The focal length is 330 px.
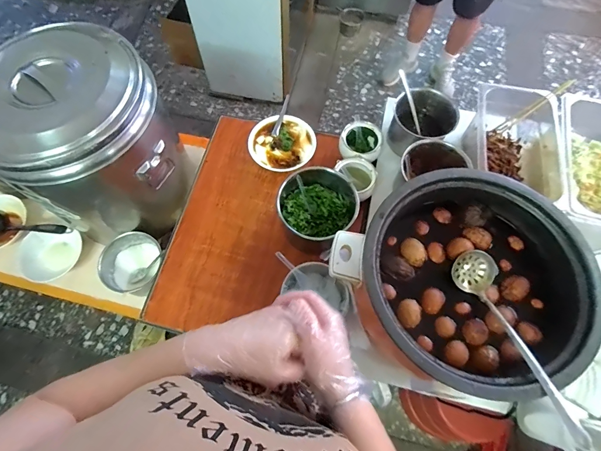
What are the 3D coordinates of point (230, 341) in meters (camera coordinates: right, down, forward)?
(-0.074, 0.122, 0.345)

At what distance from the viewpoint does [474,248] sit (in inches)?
23.40

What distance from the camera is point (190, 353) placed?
1.106ft

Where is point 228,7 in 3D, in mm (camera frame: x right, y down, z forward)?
(-333, -997, 1529)

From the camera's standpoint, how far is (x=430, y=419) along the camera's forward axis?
1282 mm

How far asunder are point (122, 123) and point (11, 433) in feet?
1.739

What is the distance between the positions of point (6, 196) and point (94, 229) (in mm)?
287

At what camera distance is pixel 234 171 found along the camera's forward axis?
902mm

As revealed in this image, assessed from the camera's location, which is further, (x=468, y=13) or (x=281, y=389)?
(x=468, y=13)

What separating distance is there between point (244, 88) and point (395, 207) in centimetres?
149.7

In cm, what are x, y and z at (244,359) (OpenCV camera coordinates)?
(-6.0, 14.1, 34.7)

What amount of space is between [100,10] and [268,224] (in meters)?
2.260

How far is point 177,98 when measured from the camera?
193.6 centimetres

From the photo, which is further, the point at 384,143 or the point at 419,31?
the point at 419,31

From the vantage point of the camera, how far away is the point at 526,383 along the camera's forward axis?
479 millimetres

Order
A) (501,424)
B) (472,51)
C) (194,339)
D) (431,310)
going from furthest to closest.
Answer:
(472,51) > (501,424) > (431,310) > (194,339)

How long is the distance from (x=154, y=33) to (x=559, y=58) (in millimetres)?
2512

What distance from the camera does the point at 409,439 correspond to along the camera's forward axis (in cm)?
132.0

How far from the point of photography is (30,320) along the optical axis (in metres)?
1.406

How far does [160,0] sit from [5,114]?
1.952 metres

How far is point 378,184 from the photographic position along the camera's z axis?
0.907m

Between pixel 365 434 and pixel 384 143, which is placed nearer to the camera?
pixel 365 434

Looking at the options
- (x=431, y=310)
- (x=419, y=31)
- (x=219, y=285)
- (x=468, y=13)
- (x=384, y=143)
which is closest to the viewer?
(x=431, y=310)
